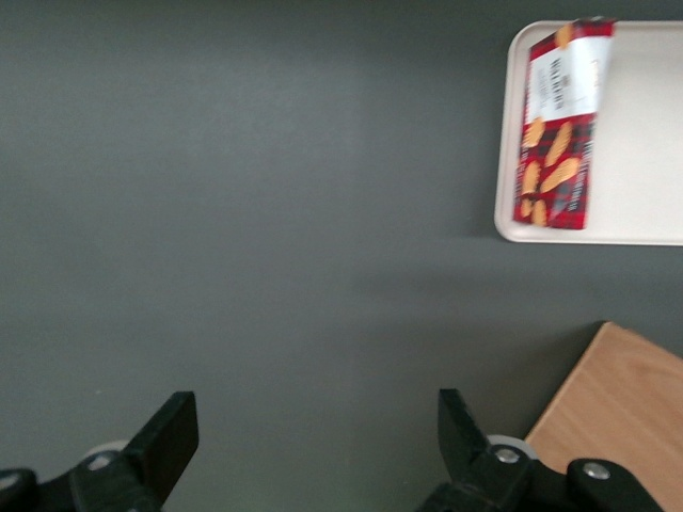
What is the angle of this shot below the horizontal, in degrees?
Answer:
78
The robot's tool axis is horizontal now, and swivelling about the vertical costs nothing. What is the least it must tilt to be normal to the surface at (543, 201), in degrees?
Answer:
9
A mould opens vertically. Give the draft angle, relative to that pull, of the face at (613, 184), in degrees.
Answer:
89
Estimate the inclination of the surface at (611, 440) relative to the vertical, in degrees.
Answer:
3
